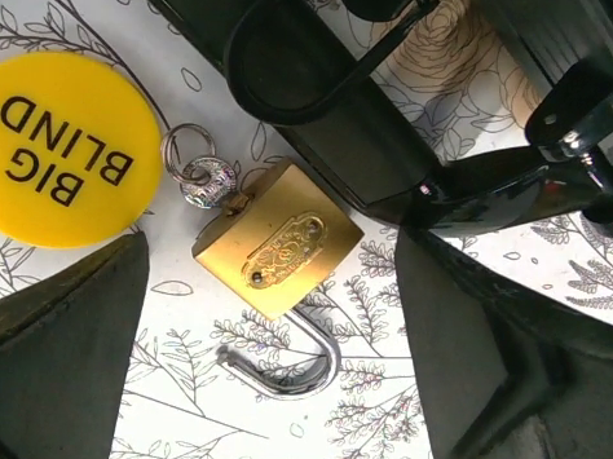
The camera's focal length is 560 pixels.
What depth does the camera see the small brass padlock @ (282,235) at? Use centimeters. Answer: 14.9 centimeters
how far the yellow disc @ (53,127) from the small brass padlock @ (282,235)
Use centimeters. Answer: 6.4 centimeters
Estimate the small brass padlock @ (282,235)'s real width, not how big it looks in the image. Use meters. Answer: 0.036 meters
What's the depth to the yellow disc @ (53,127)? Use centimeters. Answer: 13.2 centimeters
